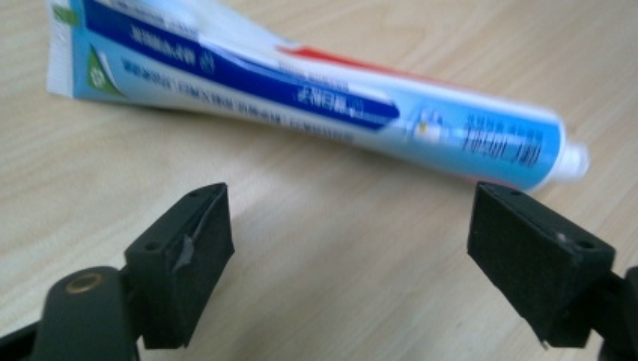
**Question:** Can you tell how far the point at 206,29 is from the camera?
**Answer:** From the viewpoint of this photo, the point at 206,29 is 3.8 inches away.

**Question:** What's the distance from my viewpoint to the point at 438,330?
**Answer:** The z-distance from the camera to the point at 438,330 is 5.1 inches.

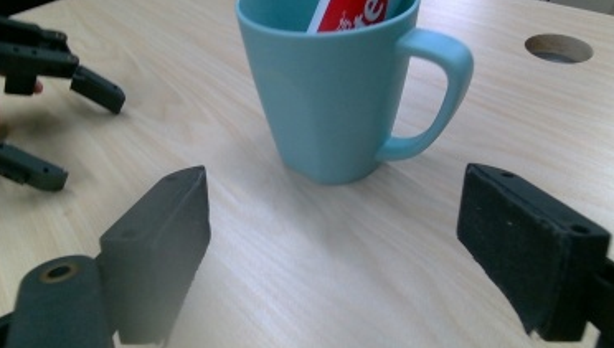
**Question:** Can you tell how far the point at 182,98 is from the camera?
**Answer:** From the viewpoint of this photo, the point at 182,98 is 11.6 inches away.

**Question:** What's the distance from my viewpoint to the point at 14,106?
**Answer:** The z-distance from the camera to the point at 14,106 is 12.2 inches.

